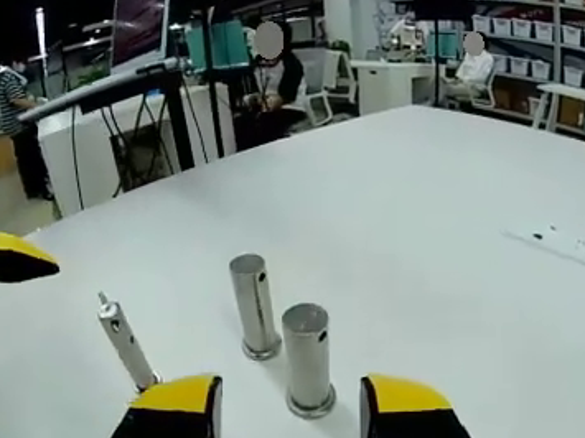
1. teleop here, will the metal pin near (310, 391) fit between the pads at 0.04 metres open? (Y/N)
Y.
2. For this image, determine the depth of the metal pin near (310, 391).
~6.0 inches.
